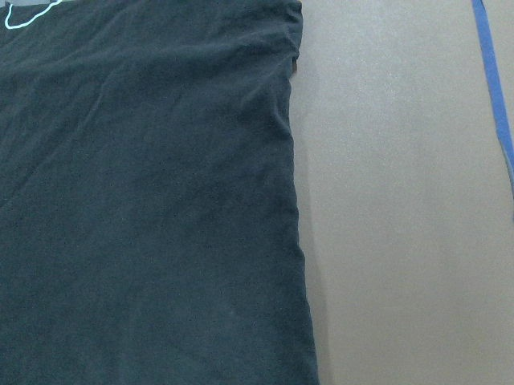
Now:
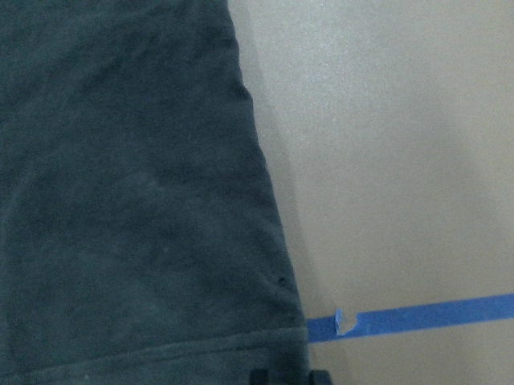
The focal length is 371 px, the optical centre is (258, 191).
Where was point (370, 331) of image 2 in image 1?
out of view
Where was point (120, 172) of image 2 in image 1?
[211, 300]
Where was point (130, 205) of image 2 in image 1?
[216, 326]
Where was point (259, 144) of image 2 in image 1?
[307, 291]
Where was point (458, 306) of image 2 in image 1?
out of view
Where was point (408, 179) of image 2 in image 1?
[410, 334]
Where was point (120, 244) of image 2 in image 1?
[208, 353]
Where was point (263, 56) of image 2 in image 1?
[315, 220]
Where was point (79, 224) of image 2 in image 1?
[182, 334]
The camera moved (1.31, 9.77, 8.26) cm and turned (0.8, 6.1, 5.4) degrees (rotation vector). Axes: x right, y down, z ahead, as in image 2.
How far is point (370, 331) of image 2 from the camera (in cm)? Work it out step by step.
Match in image 1: out of view, so can't triangulate
Estimated depth ≈ 15.9 cm
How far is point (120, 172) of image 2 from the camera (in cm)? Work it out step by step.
Match in image 1: (211, 300)
Lens distortion: small
Without the rotation = (211, 300) rotated by (-0.8, -6.1, -5.4) degrees = (181, 314)
Shift in y = 314 - 172 = 142 px
Pixels from centre = 314 - 191 = 123 px
Depth = (focal length × move down - pixels from centre × move ahead) / shift = (371 × 9.77 - 123 × 8.26) / 142 = (3624.67 - 1015.98) / 142 = 2608.69 / 142 = 18.4 cm
